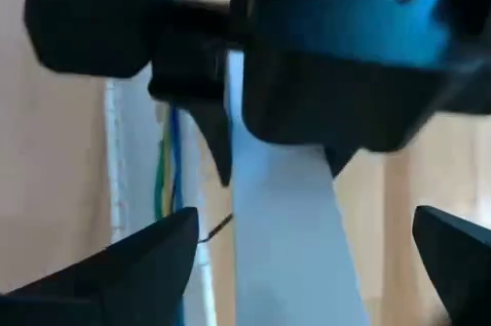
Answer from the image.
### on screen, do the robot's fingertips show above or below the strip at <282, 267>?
In the camera image, the robot's fingertips are above the strip at <282, 267>.

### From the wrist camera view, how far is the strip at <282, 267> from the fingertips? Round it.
Estimated at 3 cm.

